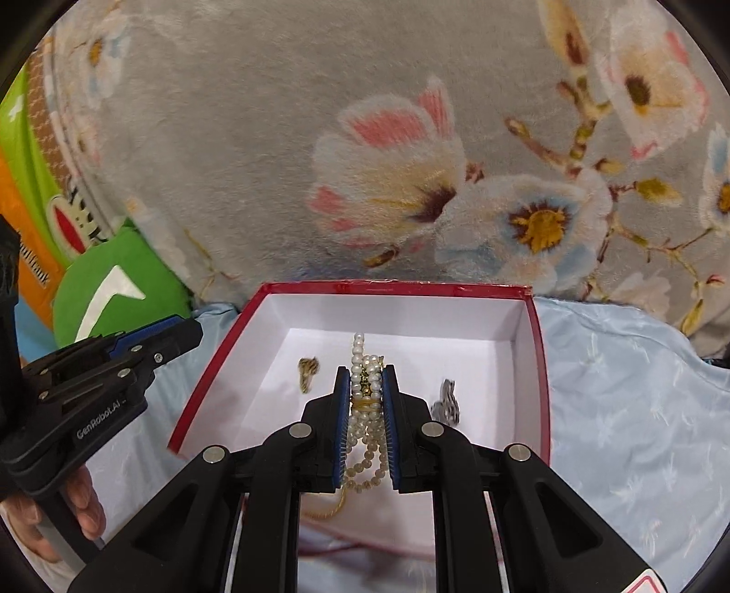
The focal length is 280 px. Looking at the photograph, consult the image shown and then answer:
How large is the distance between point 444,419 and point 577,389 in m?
0.162

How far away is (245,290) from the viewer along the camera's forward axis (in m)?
0.449

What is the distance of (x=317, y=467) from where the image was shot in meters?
0.064

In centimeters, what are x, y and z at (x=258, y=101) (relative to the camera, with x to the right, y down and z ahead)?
(-10.5, -20.0, 20.7)

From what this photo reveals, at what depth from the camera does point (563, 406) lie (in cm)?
24.3

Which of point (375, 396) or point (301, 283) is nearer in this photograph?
point (375, 396)

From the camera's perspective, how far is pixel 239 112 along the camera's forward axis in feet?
0.716

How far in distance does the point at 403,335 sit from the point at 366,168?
20.4 cm

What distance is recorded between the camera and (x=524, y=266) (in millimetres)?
295

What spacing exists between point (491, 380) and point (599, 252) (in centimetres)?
20.9

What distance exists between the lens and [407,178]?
0.254 metres

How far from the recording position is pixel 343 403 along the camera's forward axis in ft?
0.303

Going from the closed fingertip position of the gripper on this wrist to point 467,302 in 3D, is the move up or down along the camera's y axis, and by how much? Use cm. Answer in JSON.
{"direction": "up", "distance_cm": 4.1}

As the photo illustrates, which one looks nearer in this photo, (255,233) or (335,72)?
(335,72)

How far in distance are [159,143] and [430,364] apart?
1.478ft

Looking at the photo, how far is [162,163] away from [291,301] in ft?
0.900

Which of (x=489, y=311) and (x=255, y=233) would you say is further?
(x=255, y=233)

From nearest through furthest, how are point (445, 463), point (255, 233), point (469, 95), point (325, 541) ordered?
point (445, 463) → point (469, 95) → point (325, 541) → point (255, 233)

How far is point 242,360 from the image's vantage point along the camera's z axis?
0.320 meters

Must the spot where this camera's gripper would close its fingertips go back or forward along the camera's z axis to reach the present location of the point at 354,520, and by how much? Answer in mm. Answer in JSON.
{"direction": "forward", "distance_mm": 82}

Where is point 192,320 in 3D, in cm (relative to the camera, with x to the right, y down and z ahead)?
(-10.6, 0.8, 14.9)

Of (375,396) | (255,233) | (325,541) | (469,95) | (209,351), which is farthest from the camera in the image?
(209,351)

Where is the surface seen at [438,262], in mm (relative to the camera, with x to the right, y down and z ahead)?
(88, -54, 339)

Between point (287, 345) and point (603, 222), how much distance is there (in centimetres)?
43.6

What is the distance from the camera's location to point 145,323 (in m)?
0.401

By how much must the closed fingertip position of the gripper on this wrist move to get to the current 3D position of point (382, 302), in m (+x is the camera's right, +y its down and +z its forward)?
(0.017, -0.042, 0.189)

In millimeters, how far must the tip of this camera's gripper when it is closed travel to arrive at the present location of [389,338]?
229
